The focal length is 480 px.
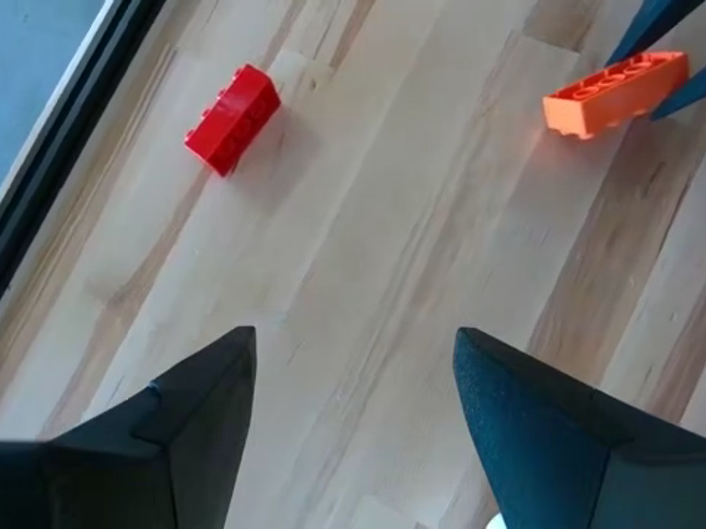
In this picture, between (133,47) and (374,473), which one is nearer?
(374,473)

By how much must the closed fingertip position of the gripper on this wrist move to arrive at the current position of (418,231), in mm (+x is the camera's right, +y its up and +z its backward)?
(36, 40, -181)

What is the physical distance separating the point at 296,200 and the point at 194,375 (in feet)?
0.76

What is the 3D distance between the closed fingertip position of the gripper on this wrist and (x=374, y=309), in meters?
0.18

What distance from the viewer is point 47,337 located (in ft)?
0.98

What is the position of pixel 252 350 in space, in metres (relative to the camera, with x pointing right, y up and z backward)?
(-0.021, -0.018, -0.097)

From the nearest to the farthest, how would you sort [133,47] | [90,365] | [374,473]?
[374,473] < [90,365] < [133,47]

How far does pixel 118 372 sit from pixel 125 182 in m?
0.12

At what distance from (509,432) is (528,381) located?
11 millimetres

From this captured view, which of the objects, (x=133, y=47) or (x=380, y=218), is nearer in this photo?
(x=380, y=218)

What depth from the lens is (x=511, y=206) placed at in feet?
0.95

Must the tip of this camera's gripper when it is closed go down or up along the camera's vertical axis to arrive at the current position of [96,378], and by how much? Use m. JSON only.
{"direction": "down", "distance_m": 0.053}

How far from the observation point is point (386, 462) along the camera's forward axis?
27.3 centimetres

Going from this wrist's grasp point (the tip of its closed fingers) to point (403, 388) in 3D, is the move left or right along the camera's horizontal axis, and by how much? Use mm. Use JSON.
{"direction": "right", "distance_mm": 27}

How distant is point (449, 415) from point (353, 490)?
0.229 ft

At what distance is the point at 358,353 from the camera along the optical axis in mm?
283

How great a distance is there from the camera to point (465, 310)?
0.924ft

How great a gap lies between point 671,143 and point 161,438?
0.32 m

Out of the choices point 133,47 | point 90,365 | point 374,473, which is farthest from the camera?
point 133,47

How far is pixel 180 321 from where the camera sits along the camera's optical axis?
0.29m

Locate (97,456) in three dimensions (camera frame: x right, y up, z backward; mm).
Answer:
(-24, -18, -42)

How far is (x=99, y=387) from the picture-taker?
292 mm

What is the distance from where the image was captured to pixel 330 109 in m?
0.31

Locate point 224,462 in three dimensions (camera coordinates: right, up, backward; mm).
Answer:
(-22, -34, -80)

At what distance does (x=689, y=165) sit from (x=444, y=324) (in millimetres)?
166

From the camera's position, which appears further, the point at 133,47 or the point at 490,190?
the point at 133,47

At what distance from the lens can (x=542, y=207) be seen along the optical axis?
287 millimetres
